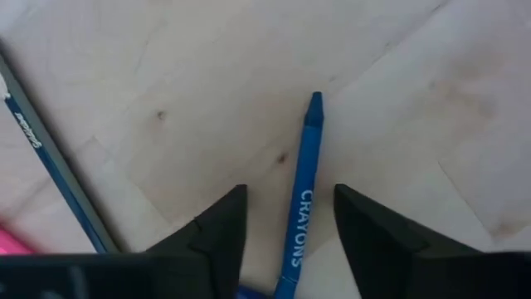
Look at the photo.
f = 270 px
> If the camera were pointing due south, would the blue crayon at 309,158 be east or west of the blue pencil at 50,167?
west
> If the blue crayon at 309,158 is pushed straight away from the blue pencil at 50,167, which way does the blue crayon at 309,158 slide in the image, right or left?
right
